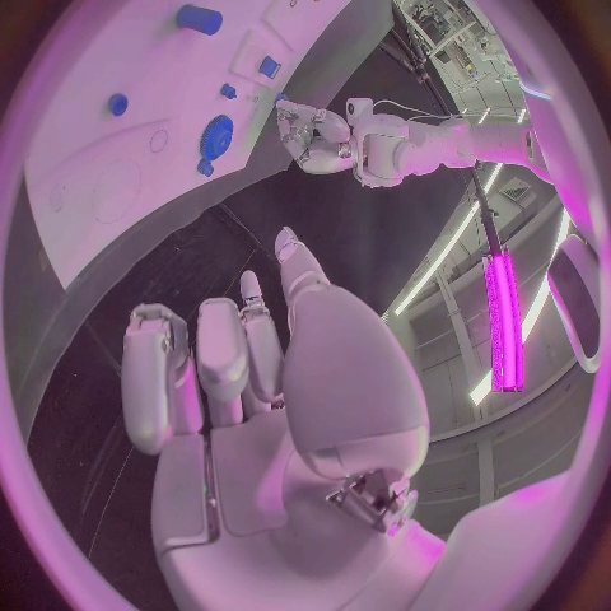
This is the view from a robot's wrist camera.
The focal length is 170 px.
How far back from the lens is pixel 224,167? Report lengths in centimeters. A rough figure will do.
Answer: 28 cm
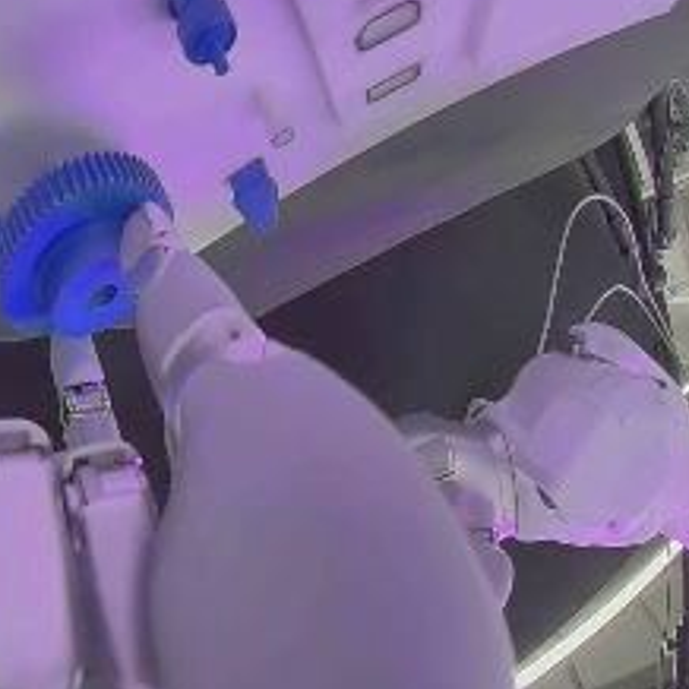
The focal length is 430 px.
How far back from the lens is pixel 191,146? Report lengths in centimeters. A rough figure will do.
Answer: 16 cm
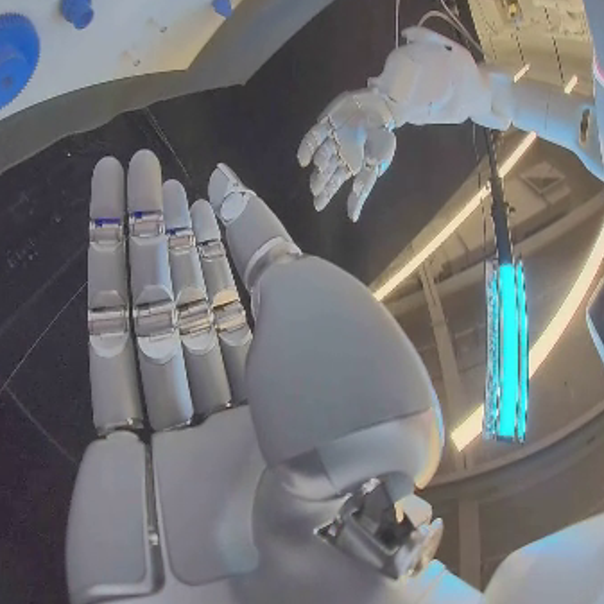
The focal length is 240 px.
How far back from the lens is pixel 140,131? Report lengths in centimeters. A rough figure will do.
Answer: 60 cm
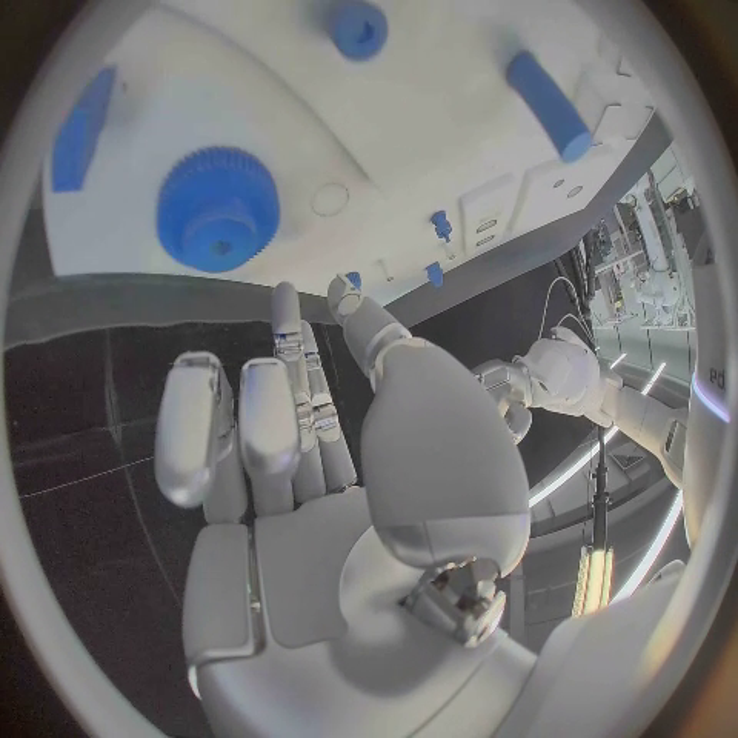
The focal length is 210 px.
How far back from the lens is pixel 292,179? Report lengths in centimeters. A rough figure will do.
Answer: 8 cm
